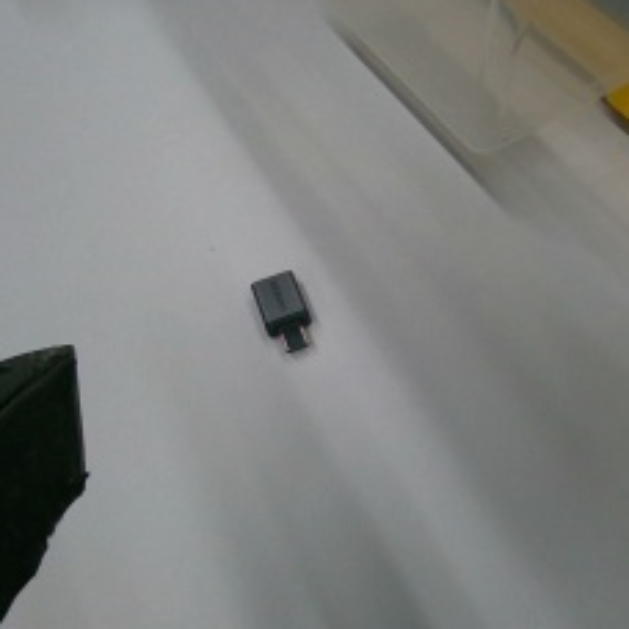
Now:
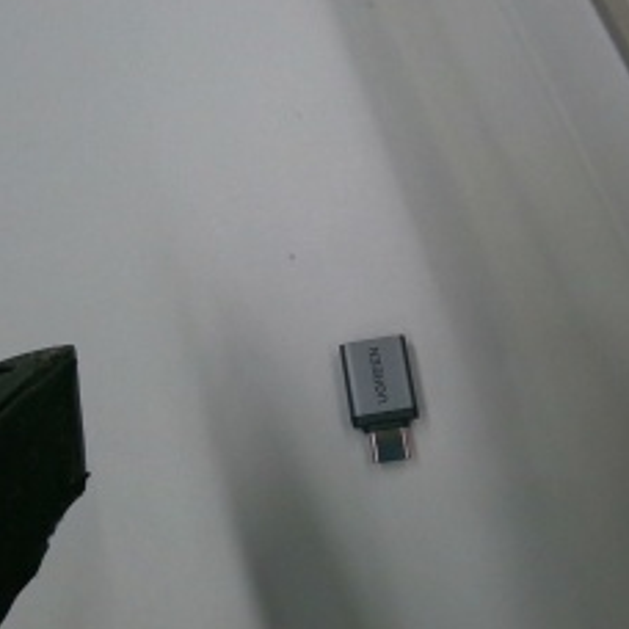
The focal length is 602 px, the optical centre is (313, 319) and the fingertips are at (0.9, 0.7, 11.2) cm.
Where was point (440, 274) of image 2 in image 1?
[310, 235]
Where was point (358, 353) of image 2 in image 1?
[263, 286]
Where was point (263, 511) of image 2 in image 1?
[216, 431]
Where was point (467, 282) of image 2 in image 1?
[329, 237]
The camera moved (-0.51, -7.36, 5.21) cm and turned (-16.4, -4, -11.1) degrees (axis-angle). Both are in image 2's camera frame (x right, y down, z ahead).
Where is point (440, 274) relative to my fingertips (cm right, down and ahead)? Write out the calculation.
In image 1: (310, 235)
Lens distortion: small
With the camera's turn undone = (310, 235) rotated by (16.4, 4, 11.1) degrees = (389, 53)
Parallax in y = 53 - 274 = -221 px
Pixels from centre = 53 - 319 = -266 px
Depth = (focal length * move down - pixels from centre * move ahead) / parallax = (602 * (-7.36) - (-266) * 5.21) / (-221) = (-4430.72 - (-1385.86)) / (-221) = -3044.86 / (-221) = 13.8 cm
Right of the camera = (x - centre x) * depth / focal length = (440 - 313) * 13.8 / 602 = 2.9 cm
Down from the camera = (y - centre y) * depth / focal length = (274 - 319) * 13.8 / 602 = -1.0 cm
From the fingertips = (right, down, depth) - fingertips = (2.9, -1.0, 13.8) - (0.9, 0.7, 11.2) = (2.0, -1.7, 2.6) cm
Between the fingers? no
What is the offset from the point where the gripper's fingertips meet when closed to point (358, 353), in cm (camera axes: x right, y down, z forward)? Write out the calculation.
In image 1: (263, 286)
Lens distortion: small
With the camera's turn undone = (263, 286) rotated by (16.4, 4, 11.1) degrees = (329, 101)
Parallax in y = 101 - 353 = -252 px
Pixels from centre = 101 - 319 = -218 px
Depth = (focal length * move down - pixels from centre * move ahead) / parallax = (602 * (-7.36) - (-218) * 5.21) / (-252) = (-4430.72 - (-1135.78)) / (-252) = -3294.94 / (-252) = 13.1 cm
Right of the camera = (x - centre x) * depth / focal length = (358 - 313) * 13.1 / 602 = 1.0 cm
Down from the camera = (y - centre y) * depth / focal length = (353 - 319) * 13.1 / 602 = 0.7 cm
From the fingertips = (right, down, depth) - fingertips = (1.0, 0.7, 13.1) - (0.9, 0.7, 11.2) = (0.1, 0.0, 1.9) cm
Between the fingers? no
